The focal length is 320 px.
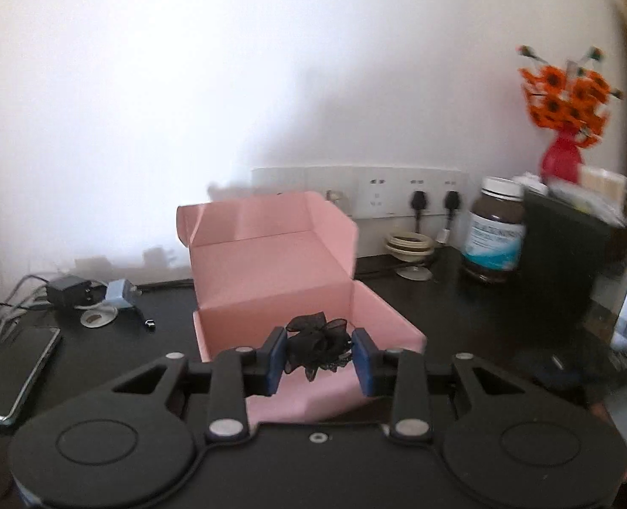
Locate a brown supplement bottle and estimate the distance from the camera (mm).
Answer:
[495, 233], 419 mm

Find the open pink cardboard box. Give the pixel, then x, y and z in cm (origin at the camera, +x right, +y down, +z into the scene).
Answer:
[272, 275], at (-4.3, 2.2, 33.2)

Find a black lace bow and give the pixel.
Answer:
(317,349)

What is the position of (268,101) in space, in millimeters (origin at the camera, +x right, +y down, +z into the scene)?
(-67, -226, 430)

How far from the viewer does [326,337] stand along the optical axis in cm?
14.1

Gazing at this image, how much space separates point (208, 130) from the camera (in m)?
0.418

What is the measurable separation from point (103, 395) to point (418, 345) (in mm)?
237

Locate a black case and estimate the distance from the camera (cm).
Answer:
(564, 246), 39.2 cm

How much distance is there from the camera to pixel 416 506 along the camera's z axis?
0.124 feet

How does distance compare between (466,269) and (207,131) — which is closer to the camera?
(207,131)

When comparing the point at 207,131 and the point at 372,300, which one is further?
the point at 207,131

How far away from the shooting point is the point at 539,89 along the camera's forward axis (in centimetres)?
47.5

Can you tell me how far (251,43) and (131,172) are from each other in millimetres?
259

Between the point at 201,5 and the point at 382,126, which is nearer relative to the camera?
the point at 201,5

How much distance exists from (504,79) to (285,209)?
1.885ft

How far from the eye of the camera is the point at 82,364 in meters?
0.261

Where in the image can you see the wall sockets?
[378,193]

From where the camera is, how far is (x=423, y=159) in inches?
21.30

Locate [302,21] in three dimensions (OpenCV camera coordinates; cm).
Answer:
(-1.9, -36.1, 39.6)

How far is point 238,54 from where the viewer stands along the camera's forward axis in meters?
0.390

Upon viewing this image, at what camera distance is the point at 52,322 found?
31.6 cm

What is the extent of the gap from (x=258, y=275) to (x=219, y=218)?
0.102 m

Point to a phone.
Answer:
(18, 372)
